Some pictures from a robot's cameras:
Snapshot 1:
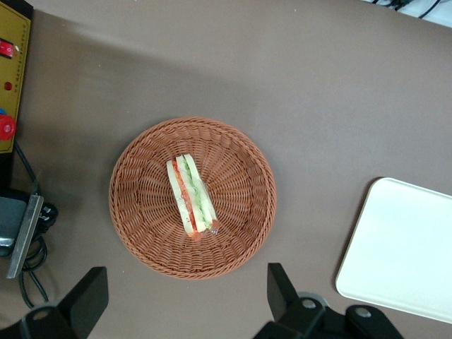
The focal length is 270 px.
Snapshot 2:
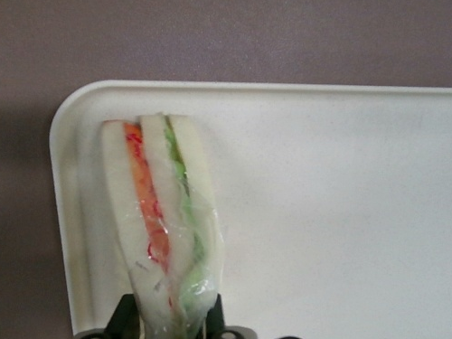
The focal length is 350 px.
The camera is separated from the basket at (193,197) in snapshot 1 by 43.7 cm.
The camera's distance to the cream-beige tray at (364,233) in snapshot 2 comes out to 25.6 cm.
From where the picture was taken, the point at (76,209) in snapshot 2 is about 20.4 cm away.
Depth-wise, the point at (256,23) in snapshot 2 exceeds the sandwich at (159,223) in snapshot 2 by 7.1 cm.
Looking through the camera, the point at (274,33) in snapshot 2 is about 21.3 cm away.
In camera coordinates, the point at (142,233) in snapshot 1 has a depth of 51.5 cm.
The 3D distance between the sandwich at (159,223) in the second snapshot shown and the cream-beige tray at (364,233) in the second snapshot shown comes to 17.5 cm.
